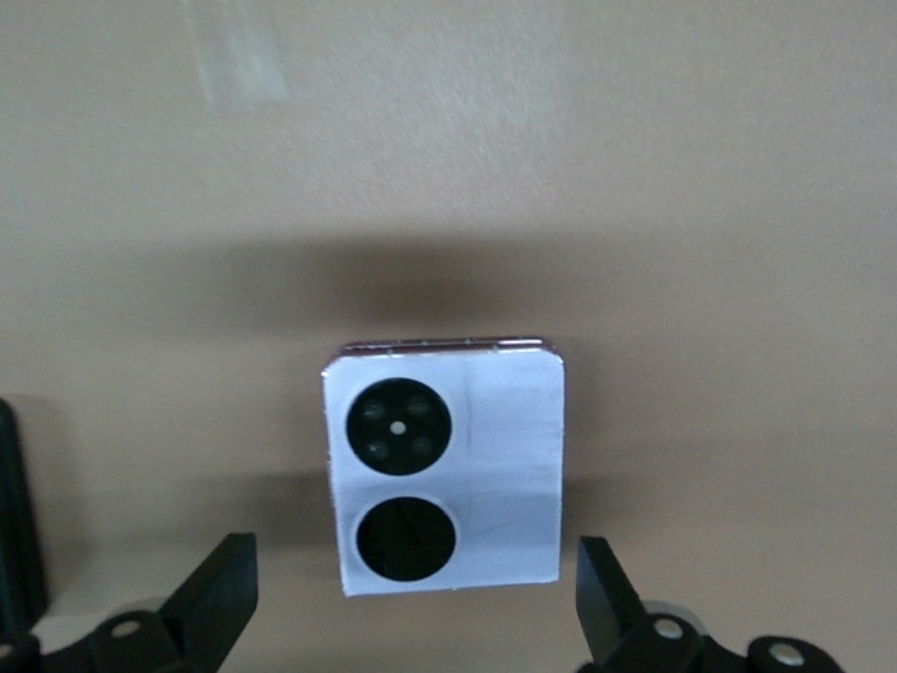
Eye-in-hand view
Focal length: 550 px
fingertips → the lilac phone at pixel x=447, y=463 (inches) ... 1.0
